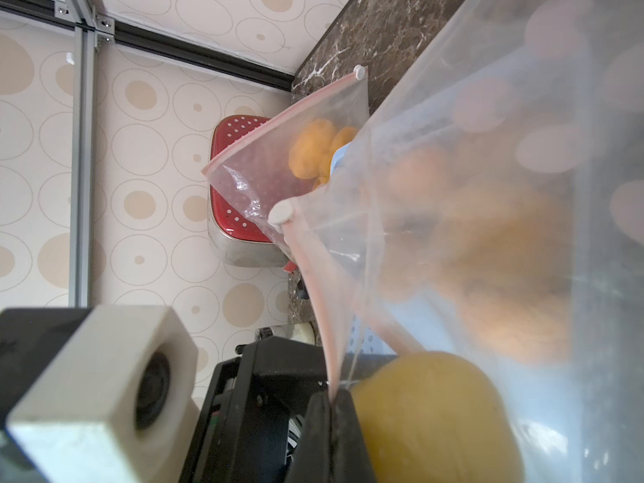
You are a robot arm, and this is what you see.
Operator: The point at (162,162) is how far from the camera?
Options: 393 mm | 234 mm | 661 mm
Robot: 661 mm
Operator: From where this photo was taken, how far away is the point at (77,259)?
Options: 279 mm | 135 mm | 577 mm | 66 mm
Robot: 577 mm
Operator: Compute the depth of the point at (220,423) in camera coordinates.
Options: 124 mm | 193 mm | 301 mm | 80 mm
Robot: 124 mm
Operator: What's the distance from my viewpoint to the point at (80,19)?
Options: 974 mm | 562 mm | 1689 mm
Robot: 562 mm
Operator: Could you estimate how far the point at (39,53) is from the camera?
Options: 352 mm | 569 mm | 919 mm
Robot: 569 mm
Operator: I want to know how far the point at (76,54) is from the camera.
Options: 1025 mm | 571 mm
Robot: 571 mm
